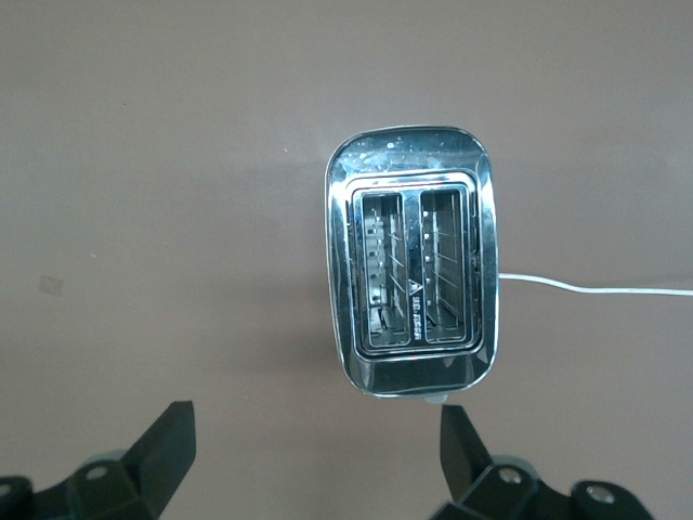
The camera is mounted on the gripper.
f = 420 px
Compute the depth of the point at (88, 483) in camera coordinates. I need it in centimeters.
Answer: Around 10.2 centimeters
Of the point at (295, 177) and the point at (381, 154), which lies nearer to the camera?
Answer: The point at (381, 154)
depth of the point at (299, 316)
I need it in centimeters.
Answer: Around 57.1 centimeters
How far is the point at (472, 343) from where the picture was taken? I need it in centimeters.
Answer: Around 39.5 centimeters
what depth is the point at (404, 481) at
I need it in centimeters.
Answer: Around 59.8 centimeters
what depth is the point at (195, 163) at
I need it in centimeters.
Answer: Around 54.9 centimeters
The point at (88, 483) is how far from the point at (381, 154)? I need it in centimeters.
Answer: Around 32.2 centimeters
